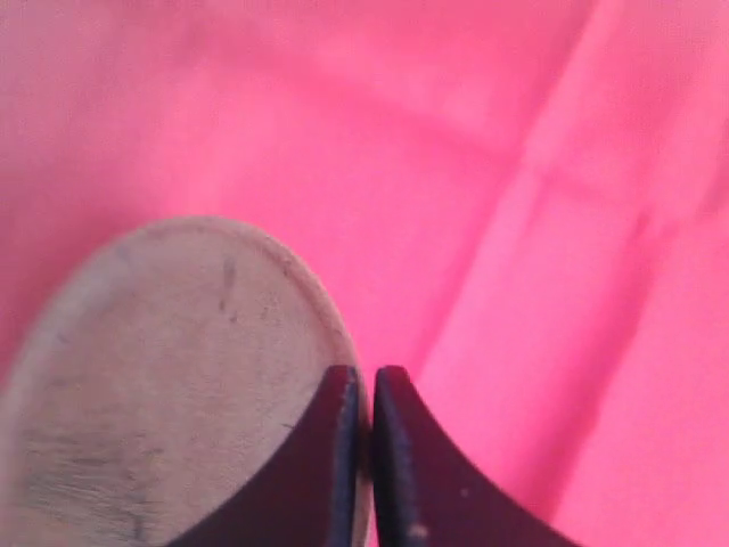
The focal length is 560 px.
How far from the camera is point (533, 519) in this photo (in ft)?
0.22

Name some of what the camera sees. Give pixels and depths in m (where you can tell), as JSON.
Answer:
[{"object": "cloth", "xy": [547, 228], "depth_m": 0.212}, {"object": "plate", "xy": [171, 376]}]

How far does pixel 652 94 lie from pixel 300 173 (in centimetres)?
14.3

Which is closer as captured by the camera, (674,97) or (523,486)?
(523,486)

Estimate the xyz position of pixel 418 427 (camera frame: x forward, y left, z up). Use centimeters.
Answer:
(9.0, -0.9, -2.8)

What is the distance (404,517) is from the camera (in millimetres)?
66

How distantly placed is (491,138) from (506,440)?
0.11 metres

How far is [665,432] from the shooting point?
18.9 cm

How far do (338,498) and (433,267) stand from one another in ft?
0.47

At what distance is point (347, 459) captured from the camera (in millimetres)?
84

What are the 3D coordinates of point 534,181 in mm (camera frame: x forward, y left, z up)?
(217, -67, 27)

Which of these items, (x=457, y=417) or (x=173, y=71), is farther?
(x=173, y=71)

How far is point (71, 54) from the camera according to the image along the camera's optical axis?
0.779 ft

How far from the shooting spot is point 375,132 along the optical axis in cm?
22.5

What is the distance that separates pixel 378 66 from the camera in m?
0.23

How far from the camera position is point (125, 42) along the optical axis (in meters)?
0.24

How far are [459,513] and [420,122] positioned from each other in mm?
179
